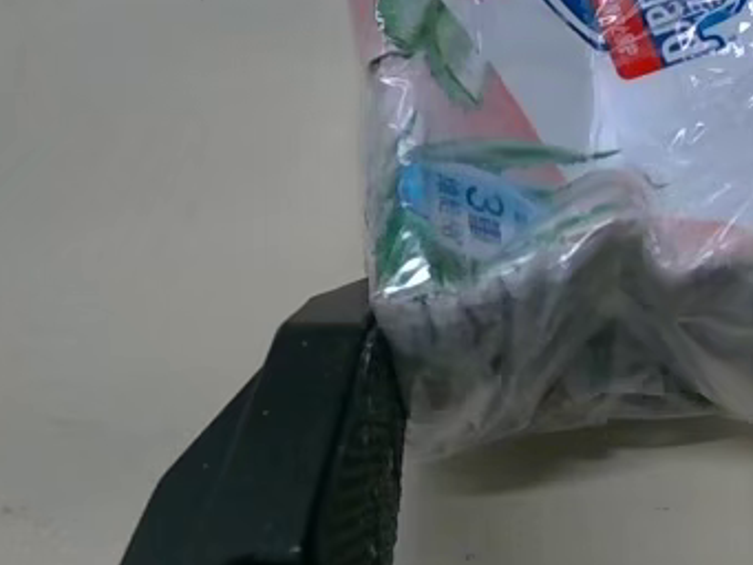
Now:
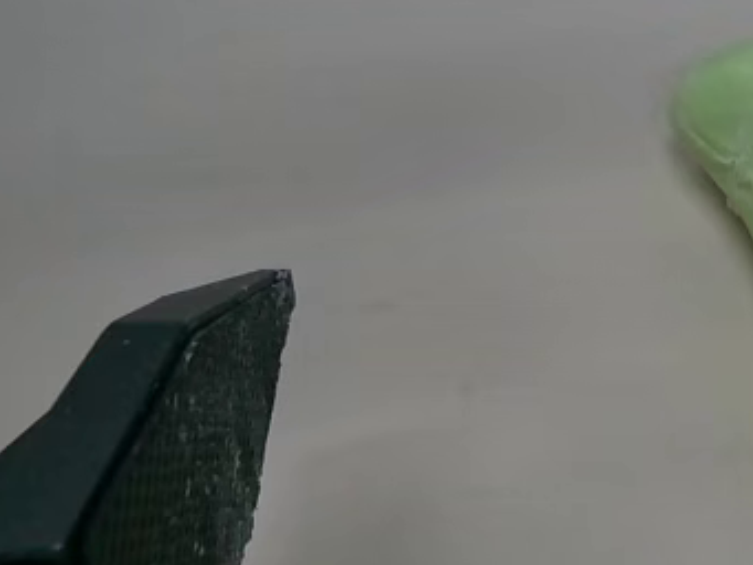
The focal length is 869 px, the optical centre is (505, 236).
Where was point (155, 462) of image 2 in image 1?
on the gripper
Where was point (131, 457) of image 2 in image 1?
on the gripper
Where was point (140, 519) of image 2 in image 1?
on the gripper
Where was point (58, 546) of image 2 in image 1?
on the gripper
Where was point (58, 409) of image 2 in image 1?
on the gripper
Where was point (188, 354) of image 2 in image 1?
on the gripper
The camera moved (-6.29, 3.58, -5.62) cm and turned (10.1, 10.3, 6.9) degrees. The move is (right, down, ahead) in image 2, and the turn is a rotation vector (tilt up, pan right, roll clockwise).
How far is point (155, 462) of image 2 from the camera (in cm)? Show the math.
Match in image 1: it moves with the camera, so can't triangulate
Depth by eye ≈ 6.6 cm
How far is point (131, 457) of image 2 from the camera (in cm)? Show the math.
Match in image 1: it moves with the camera, so can't triangulate
Depth by eye ≈ 6.2 cm
